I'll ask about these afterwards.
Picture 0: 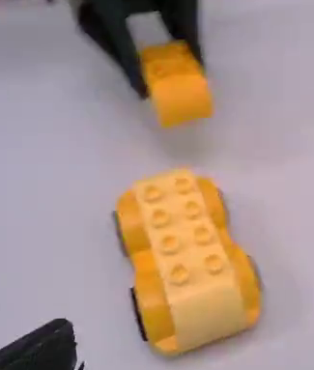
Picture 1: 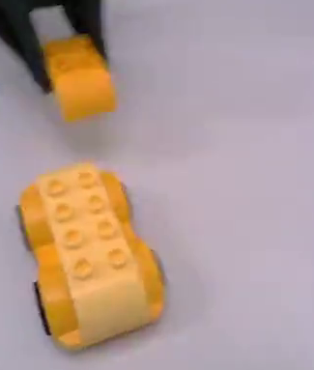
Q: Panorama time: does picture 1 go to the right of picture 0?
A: yes
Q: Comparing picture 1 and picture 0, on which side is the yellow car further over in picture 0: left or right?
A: right
